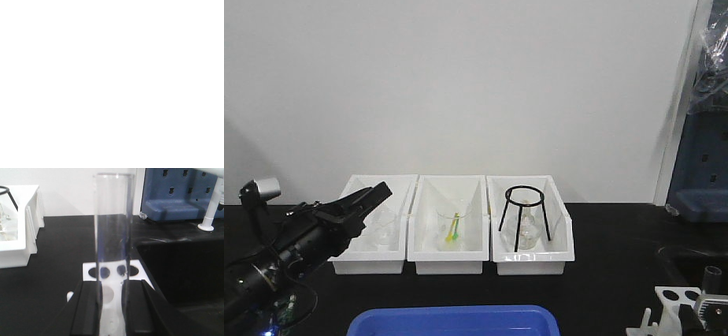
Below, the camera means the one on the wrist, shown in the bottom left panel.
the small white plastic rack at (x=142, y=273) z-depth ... 19.1 cm.
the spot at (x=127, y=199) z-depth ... 8.5 cm.
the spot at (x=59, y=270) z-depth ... 34.1 cm.
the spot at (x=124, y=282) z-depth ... 10.0 cm.
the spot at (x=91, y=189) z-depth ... 56.6 cm.
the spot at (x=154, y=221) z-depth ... 56.5 cm.
